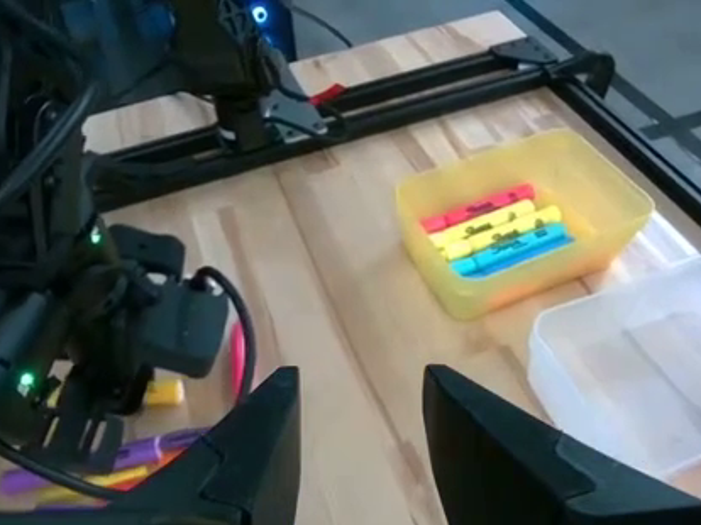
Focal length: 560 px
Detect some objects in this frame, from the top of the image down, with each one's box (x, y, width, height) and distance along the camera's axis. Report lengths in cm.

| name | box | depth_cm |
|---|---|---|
| yellow plastic container | [396, 129, 258, 191] | 49.0 |
| red marker | [420, 183, 115, 51] | 53.4 |
| yellow marker | [428, 200, 107, 47] | 50.5 |
| yellow marker | [440, 207, 122, 54] | 49.8 |
| blue marker | [450, 224, 122, 54] | 49.6 |

